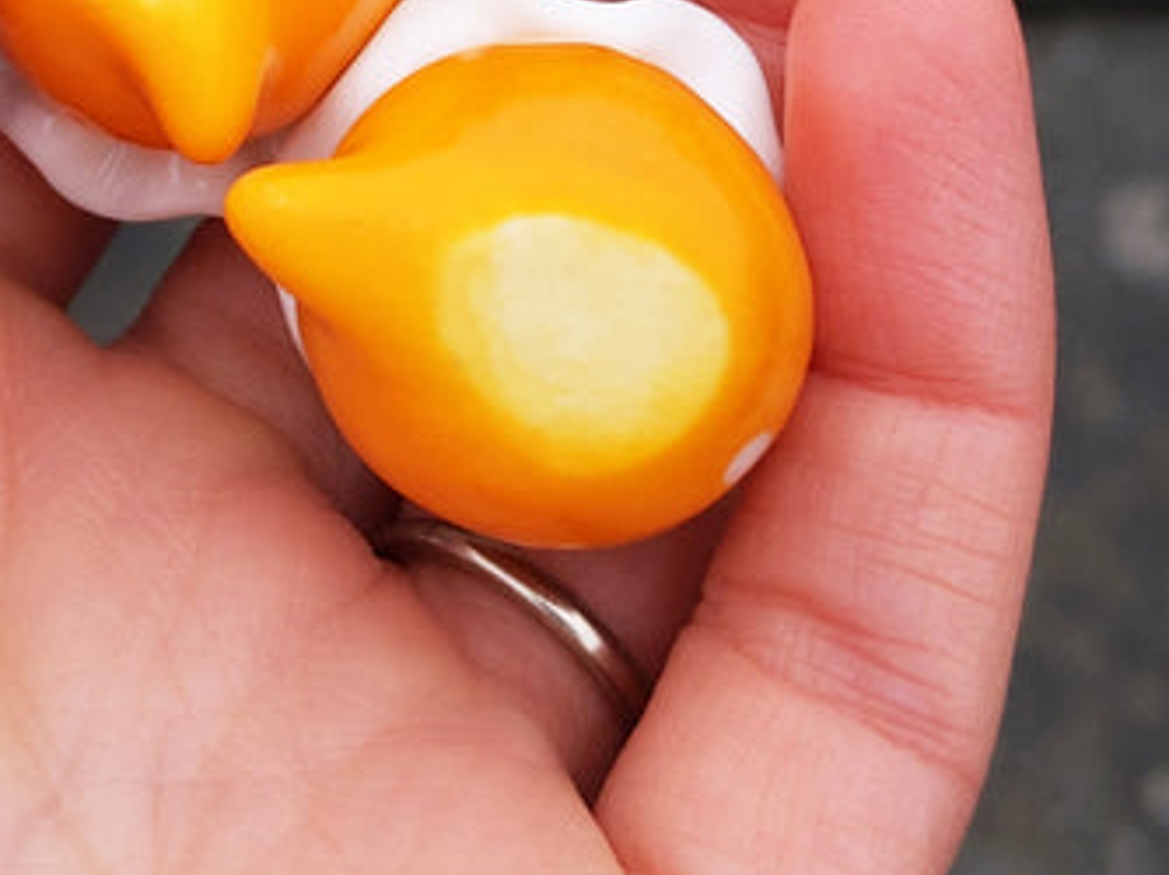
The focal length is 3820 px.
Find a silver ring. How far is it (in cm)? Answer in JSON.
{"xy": [526, 600], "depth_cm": 23.6}
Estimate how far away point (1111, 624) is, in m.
0.302
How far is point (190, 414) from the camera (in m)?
0.237
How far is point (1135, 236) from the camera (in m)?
0.309
